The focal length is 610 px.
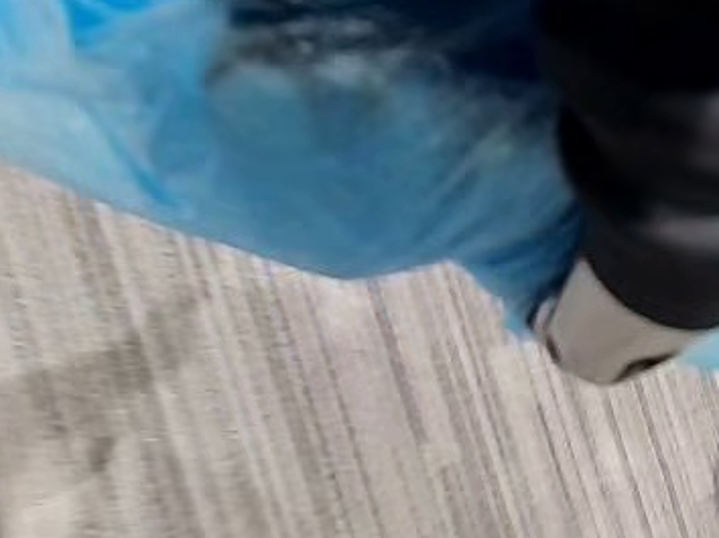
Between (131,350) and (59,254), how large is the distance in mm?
97

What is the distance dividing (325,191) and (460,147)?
23 millimetres

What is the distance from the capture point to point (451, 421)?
66.8 cm

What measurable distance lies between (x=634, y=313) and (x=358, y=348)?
57.6cm

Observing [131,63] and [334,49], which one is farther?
[131,63]

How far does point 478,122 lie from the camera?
0.283 feet

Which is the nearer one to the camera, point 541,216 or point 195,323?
point 541,216

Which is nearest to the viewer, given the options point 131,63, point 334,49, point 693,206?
point 693,206

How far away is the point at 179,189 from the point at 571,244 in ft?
0.216

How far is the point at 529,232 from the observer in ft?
0.313

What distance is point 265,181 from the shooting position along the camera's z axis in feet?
0.337

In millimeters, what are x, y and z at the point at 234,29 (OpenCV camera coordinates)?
(-16, -32, 90)

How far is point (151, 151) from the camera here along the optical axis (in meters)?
0.110

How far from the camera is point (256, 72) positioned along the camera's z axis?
0.090 m

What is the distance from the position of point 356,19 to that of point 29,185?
1.862ft

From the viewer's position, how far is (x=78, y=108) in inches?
4.53

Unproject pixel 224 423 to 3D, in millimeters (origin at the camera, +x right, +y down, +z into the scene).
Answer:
(-120, 143, 597)

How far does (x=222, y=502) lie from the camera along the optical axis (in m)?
0.585

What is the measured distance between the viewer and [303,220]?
107mm

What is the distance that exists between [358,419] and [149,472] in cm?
19.1

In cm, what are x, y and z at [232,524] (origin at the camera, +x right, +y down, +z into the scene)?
(-11.3, 23.5, 58.5)

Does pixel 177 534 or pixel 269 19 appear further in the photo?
pixel 177 534

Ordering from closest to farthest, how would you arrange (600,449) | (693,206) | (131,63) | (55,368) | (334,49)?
(693,206) < (334,49) < (131,63) < (55,368) < (600,449)
